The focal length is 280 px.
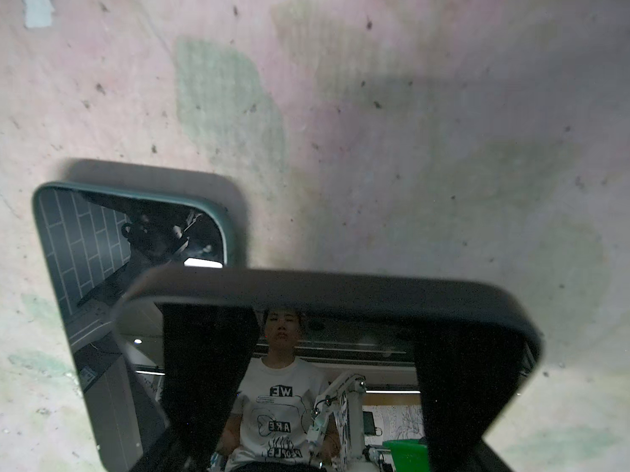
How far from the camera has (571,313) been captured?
9.8cm

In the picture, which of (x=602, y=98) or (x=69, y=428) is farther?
(x=69, y=428)

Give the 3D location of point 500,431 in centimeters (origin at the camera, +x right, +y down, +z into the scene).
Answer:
(7.7, 7.7, 11.7)

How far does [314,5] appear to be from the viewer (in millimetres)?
81

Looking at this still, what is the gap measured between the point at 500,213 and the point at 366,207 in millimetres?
42

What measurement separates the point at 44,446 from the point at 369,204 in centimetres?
21.7

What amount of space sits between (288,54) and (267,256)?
60mm

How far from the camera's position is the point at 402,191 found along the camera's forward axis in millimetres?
93

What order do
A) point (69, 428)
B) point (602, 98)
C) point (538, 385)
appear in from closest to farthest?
point (602, 98), point (538, 385), point (69, 428)

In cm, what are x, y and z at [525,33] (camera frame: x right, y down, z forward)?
(5.5, -5.0, 7.8)

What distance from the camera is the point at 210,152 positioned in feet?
0.31

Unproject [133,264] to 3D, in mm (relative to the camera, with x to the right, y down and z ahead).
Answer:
(-66, 10, 104)

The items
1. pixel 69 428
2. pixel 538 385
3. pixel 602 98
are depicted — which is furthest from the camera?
pixel 69 428

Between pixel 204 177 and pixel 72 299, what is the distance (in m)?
0.07

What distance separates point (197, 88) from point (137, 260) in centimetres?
5.9

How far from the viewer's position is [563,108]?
8.2cm

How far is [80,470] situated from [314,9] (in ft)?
0.79

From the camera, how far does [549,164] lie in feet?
0.28

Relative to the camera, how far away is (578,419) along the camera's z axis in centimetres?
11.1

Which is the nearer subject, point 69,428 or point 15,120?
point 15,120

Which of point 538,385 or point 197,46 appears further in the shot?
point 538,385

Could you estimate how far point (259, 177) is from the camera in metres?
0.10

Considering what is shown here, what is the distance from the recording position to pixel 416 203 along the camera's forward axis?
93mm
